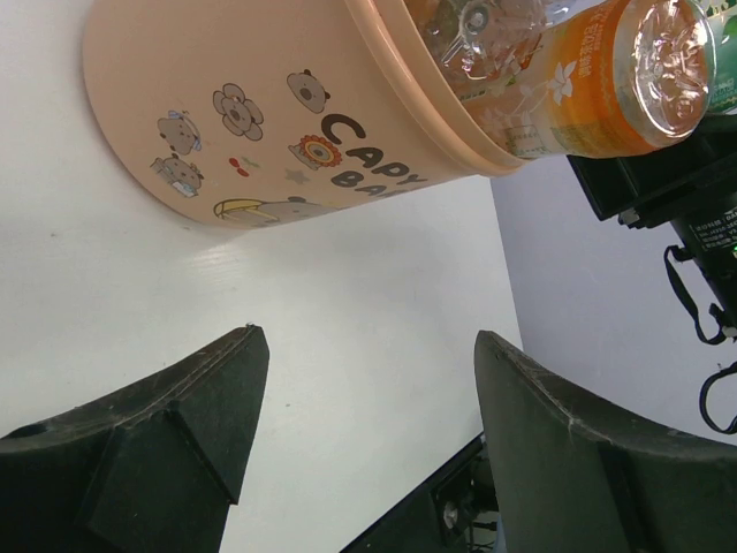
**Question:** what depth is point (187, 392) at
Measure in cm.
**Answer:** ~9.4cm

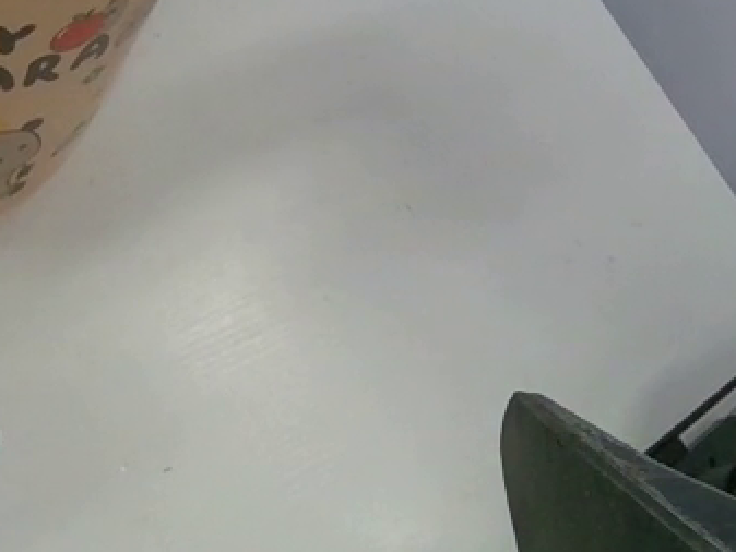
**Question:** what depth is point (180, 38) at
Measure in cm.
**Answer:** ~57.7cm

